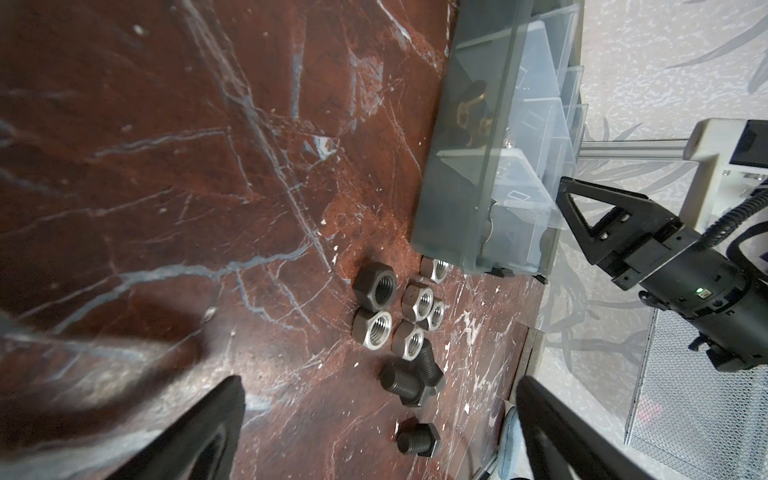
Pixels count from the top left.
Can you tell me the distance from the gripper's fingers to the dark hex nut located at x=374, y=285? In inches, please. Format: JSON
Answer: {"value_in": 2.4}
is the shiny silver hex nut located at x=420, y=295 left of the jaws
Format: JSON
Answer: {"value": false}
